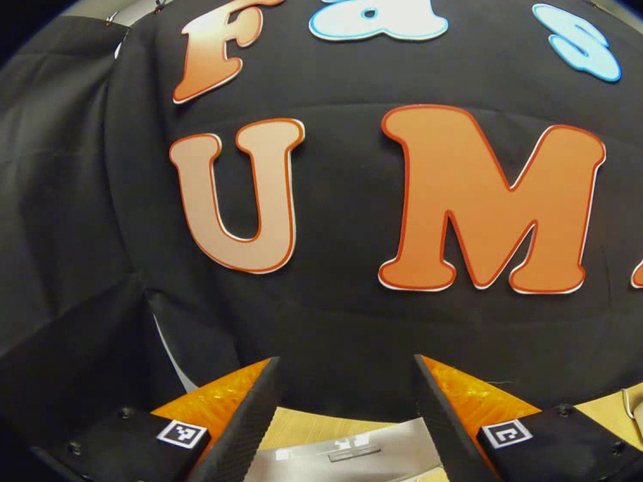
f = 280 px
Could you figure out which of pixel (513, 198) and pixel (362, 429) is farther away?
pixel (362, 429)
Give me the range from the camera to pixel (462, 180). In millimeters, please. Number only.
331
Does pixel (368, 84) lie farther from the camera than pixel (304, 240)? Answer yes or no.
no
